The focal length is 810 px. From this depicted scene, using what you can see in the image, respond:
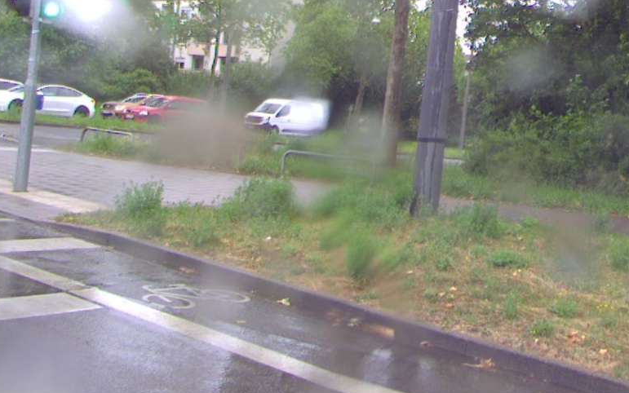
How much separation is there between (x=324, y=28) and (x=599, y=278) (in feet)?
174

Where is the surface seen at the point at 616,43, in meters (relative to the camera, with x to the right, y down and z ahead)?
(7.67, -3.74, 19.43)

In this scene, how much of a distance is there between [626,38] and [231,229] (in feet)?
38.4

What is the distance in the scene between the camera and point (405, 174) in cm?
1657

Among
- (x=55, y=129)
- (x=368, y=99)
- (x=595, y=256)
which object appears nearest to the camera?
(x=595, y=256)

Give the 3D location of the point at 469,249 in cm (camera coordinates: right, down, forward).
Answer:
(163, 55, 834)

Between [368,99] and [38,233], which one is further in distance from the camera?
[368,99]

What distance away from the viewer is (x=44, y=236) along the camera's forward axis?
9005mm

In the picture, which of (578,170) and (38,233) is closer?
(38,233)

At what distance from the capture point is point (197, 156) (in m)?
17.9

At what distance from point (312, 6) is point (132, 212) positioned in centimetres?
6060

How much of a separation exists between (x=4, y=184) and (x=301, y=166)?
6.36m

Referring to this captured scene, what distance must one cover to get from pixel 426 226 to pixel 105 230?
3.53 metres

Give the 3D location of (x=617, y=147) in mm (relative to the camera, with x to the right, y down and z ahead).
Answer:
(6643, -1027, 16885)

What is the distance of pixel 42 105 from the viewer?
34.7m

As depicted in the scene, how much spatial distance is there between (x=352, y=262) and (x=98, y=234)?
3.11 m

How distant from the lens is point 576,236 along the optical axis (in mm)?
9273

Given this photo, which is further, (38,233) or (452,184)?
(452,184)

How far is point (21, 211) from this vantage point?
34.6 ft

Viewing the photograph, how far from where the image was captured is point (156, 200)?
9.96 meters

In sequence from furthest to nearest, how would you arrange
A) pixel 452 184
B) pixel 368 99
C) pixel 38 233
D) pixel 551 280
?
pixel 368 99 > pixel 452 184 > pixel 38 233 > pixel 551 280

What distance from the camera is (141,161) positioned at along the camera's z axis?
17.8 meters

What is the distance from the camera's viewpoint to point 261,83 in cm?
7521
